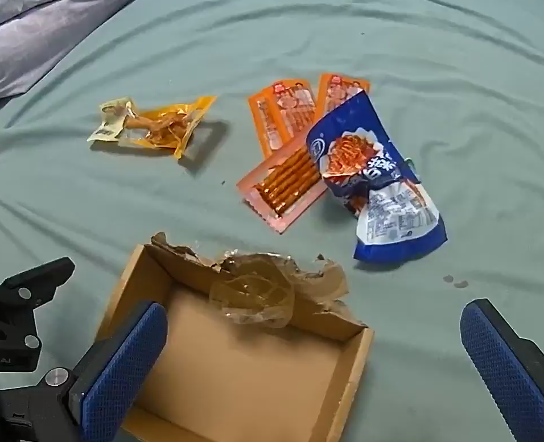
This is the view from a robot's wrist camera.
I'm trying to tell which is farther from the camera, point (68, 128) or point (244, 210).
Point (68, 128) is the farther one.
am i right that point (124, 153) is further from camera than point (311, 255)
yes
What depth does the camera see point (320, 9) at? Use millimetres.
Depth: 563mm.
What's the distance from my viewpoint to point (520, 124)? Use millimetres.
Depth: 418mm.
Estimate how far from the lens point (55, 8) is. Use millimetres.
Depth: 502mm.
How far from point (311, 255) is point (320, 9)? Use millimetres.
Close to 489mm.
